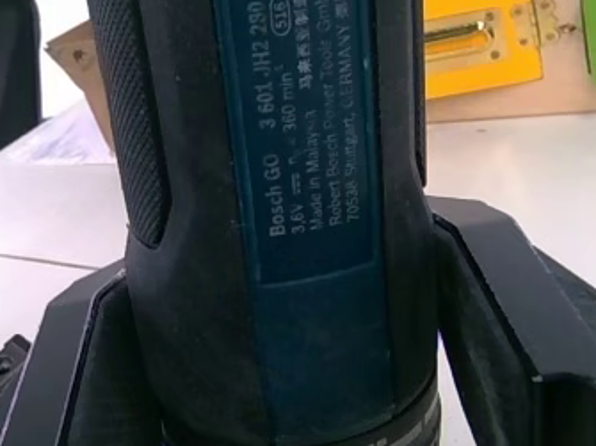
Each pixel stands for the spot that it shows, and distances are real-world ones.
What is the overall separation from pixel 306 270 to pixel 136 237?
0.02m

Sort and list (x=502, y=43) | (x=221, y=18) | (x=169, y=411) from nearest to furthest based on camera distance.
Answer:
(x=221, y=18) → (x=169, y=411) → (x=502, y=43)

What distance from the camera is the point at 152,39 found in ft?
0.20

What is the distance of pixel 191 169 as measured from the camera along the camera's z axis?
65 millimetres

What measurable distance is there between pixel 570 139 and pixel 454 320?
1.179 feet

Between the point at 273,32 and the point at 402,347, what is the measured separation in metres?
0.04

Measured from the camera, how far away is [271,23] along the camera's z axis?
0.06 metres

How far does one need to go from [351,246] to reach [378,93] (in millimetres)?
15

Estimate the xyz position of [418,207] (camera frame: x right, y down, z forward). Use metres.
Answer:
(0.013, -0.002, 0.075)

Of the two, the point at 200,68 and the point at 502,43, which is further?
the point at 502,43

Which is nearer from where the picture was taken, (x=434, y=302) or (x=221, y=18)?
(x=221, y=18)

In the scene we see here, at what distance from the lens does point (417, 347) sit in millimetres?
80

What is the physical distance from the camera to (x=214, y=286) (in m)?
0.07

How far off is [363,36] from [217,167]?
18 millimetres

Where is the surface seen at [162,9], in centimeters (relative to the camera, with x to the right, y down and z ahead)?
(-1.2, -1.9, 6.0)

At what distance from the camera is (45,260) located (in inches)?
16.32

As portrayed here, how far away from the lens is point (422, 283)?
0.257 feet

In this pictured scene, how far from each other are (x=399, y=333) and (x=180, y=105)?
0.04 meters

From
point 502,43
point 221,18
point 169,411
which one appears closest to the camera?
point 221,18

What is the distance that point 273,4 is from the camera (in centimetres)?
6.1

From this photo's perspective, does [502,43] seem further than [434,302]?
Yes

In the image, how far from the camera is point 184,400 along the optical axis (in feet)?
0.26

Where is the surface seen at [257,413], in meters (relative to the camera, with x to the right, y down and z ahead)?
(-0.005, 0.021, 0.077)
